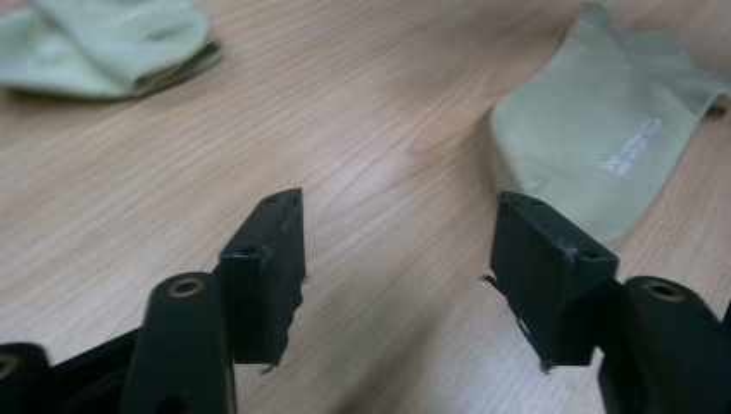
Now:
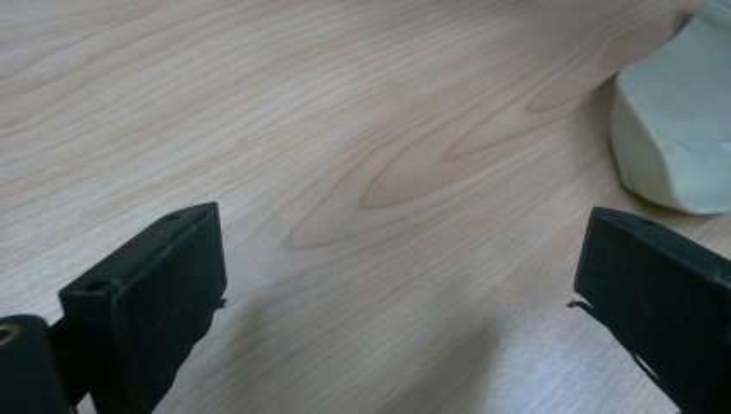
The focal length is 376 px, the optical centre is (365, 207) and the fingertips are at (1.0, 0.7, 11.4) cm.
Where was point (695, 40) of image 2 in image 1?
[571, 59]
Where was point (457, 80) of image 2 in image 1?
[337, 129]
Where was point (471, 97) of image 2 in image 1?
[351, 147]
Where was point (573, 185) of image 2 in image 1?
[458, 229]
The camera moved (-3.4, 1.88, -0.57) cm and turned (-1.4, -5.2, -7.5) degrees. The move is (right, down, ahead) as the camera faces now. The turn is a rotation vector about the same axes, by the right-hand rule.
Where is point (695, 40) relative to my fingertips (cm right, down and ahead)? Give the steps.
Match in image 1: (571, 59)
Lens distortion: small
Corrected for the turn = (571, 59) rotated by (1.4, 5.2, 7.5) degrees = (640, 72)
Disparity in x = 640 - 695 = -55 px
Pixels from centre = 640 - 365 = 275 px
Depth = (focal length * move right - pixels from centre * move ahead) / disparity = (376 * (-3.4) - 275 * (-0.57)) / (-55) = (-1278.4 - (-156.75)) / (-55) = -1121.65 / (-55) = 20.4 cm
Right of the camera ≈ 18.1 cm
Down from the camera ≈ -9.1 cm
From the fingertips = (right, down, depth) - fingertips = (18.1, -9.1, 20.4) - (1.0, 0.7, 11.4) = (17.1, -9.8, 9.0) cm
Is that point where the fingertips would close? no
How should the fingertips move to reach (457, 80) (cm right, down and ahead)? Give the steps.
Match in image 1: (337, 129)
Lens distortion: small
Corrected for the turn = (337, 129) rotated by (1.4, 5.2, 7.5) degrees = (382, 119)
Disparity in x = 382 - 457 = -75 px
Pixels from centre = 382 - 365 = 17 px
Depth = (focal length * move right - pixels from centre * move ahead) / disparity = (376 * (-3.4) - 17 * (-0.57)) / (-75) = (-1278.4 - (-9.69)) / (-75) = -1268.71 / (-75) = 16.9 cm
Right of the camera = (x - centre x) * depth / focal length = (457 - 365) * 16.9 / 376 = 4.1 cm
Down from the camera = (y - centre y) * depth / focal length = (80 - 207) * 16.9 / 376 = -5.7 cm
From the fingertips = (right, down, depth) - fingertips = (4.1, -5.7, 16.9) - (1.0, 0.7, 11.4) = (3.1, -6.4, 5.5) cm
Is that point where the fingertips would close? no
